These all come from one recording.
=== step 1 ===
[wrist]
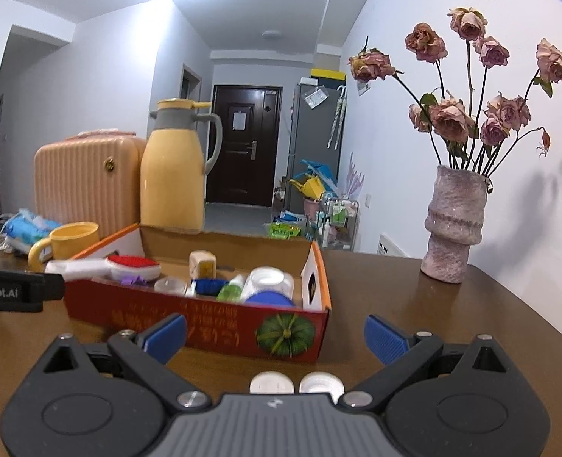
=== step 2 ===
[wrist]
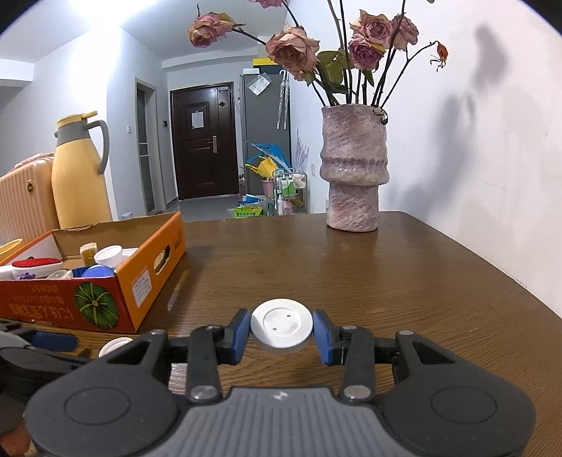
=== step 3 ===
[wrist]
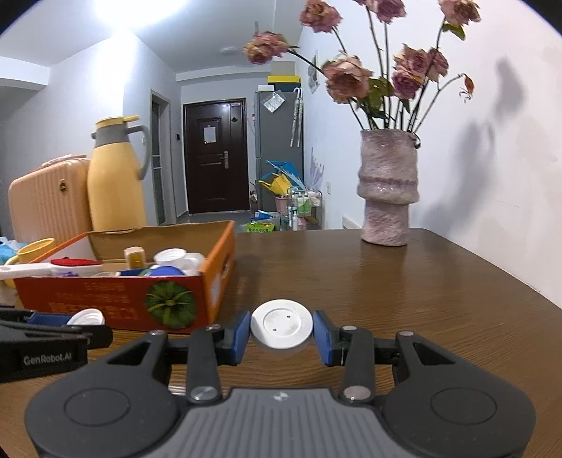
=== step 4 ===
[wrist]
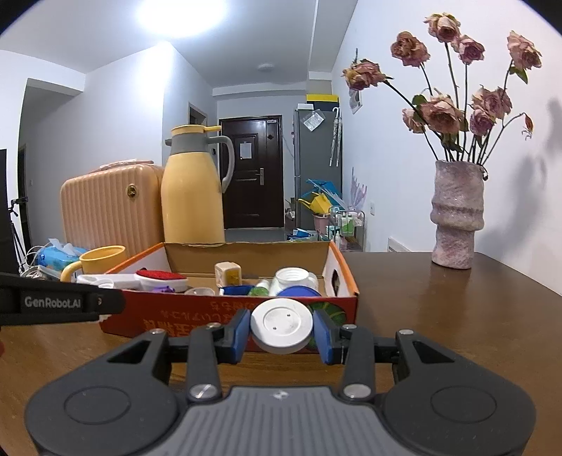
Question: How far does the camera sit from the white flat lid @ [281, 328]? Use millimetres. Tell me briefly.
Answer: I'd say 142 millimetres.

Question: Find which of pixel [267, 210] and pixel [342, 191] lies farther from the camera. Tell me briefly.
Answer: The farther one is pixel [267, 210].

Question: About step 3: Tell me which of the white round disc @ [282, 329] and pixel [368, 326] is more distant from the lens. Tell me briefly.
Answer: Pixel [368, 326] is deeper.

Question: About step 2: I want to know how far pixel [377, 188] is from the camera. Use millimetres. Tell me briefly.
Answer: Roughly 478 millimetres from the viewpoint.

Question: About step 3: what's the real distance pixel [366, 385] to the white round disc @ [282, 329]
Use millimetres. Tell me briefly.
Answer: Just about 84 millimetres.

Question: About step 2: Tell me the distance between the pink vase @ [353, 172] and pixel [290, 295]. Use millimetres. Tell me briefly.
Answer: It comes to 260 millimetres.

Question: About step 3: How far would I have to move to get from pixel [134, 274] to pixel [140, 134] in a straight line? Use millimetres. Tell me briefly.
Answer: Just about 3241 millimetres.

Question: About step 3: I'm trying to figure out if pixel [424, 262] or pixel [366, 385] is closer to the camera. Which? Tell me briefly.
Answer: Pixel [366, 385].

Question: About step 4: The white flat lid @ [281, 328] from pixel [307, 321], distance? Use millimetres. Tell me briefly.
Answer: Around 15 millimetres.

